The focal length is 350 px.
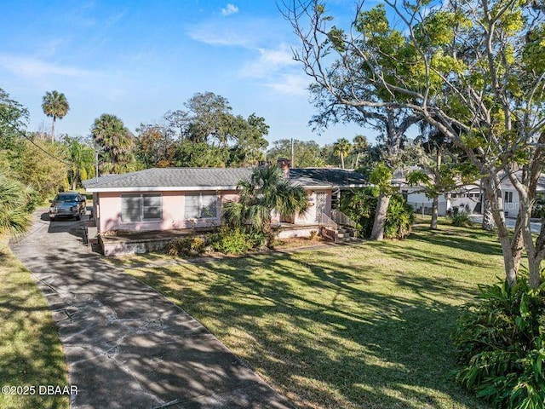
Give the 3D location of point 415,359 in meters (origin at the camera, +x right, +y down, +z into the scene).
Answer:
(2.72, 2.95, 6.68)

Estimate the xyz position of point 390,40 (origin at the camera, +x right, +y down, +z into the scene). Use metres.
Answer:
(2.58, -3.58, 7.64)

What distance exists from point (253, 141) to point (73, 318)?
39.2 meters

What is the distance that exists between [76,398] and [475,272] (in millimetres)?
13371

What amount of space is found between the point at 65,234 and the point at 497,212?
19.4 meters

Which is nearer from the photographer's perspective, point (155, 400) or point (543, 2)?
point (155, 400)

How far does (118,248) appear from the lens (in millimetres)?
14281

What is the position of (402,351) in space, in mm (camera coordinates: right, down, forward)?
(2594, 2934, 6984)

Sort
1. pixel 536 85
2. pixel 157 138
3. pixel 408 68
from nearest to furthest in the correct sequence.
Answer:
pixel 536 85 < pixel 408 68 < pixel 157 138

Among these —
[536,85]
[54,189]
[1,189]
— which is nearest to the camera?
[536,85]

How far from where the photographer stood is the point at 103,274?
38.2ft

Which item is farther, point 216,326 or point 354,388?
point 216,326

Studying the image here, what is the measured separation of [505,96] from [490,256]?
11.2 metres

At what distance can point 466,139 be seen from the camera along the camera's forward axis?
6719 millimetres

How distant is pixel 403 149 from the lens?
19.7 metres

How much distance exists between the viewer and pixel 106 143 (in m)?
38.0

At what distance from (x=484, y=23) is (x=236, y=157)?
38.4m

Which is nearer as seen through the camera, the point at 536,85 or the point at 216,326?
the point at 536,85

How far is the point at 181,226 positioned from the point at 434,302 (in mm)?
11929

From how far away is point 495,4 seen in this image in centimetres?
696

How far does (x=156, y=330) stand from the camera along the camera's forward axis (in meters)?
7.57

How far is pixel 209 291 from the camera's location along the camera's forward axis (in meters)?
10.4

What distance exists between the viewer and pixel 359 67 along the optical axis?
29.9ft
